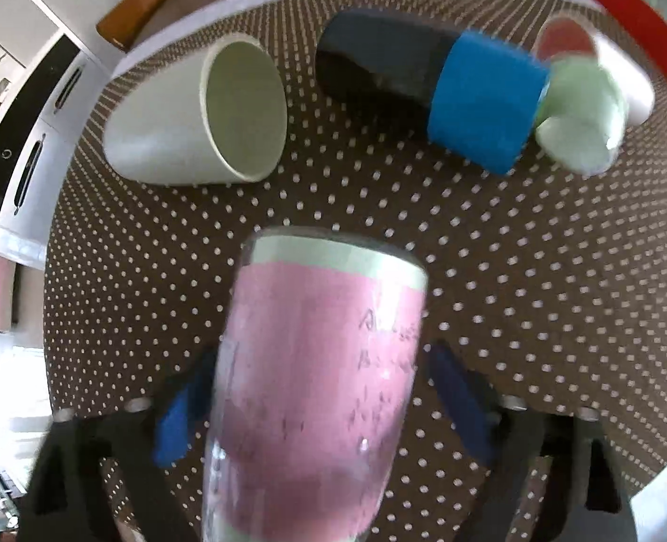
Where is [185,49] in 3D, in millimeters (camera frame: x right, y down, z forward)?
(-173, -263, 237)

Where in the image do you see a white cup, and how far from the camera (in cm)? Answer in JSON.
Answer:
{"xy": [196, 120], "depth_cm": 10.2}

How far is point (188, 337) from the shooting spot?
0.15m

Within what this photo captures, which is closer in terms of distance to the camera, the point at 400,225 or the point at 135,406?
the point at 135,406

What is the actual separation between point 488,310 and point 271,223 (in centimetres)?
12.3

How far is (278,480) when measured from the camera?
64 millimetres

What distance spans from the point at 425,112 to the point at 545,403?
0.15 metres

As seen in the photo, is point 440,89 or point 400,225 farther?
point 400,225

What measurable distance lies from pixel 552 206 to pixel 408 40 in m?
0.12

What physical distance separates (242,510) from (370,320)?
2.79 inches

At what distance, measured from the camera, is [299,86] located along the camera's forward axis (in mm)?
180

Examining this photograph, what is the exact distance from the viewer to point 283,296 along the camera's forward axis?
76 millimetres

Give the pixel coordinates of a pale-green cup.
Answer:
(578,131)

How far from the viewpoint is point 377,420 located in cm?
7.4

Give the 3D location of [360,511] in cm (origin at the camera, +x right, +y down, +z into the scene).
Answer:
(0.9, 7.5, 6.8)

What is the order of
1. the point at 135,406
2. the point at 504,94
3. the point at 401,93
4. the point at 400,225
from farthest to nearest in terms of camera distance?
the point at 400,225 → the point at 401,93 → the point at 504,94 → the point at 135,406

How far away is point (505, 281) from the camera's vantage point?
0.13 metres

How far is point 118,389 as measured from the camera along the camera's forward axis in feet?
0.51

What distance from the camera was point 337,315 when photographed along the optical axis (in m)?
0.07
